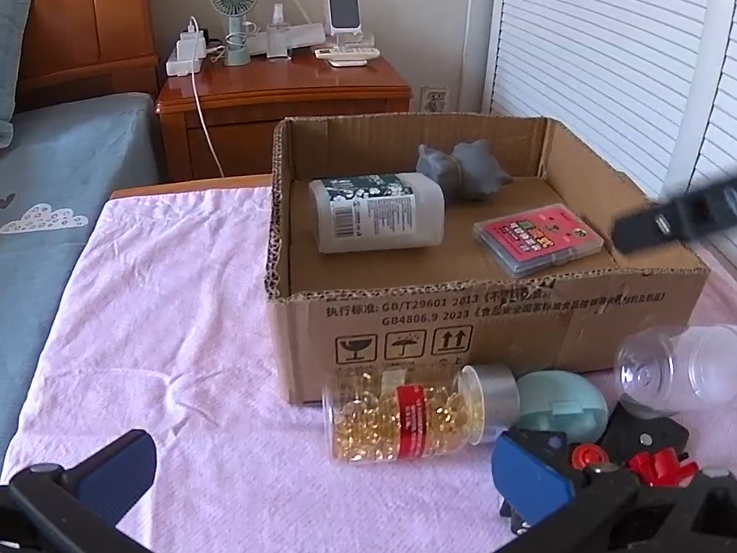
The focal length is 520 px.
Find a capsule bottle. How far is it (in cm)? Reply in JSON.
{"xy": [414, 413], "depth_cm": 22.5}
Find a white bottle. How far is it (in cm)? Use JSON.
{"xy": [375, 212], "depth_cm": 32.1}
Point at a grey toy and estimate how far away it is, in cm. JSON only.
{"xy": [460, 167], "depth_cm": 39.0}
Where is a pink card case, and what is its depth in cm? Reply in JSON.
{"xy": [539, 241], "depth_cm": 34.0}
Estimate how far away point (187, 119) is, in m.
0.871
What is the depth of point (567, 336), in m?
0.256
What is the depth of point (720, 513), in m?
0.070
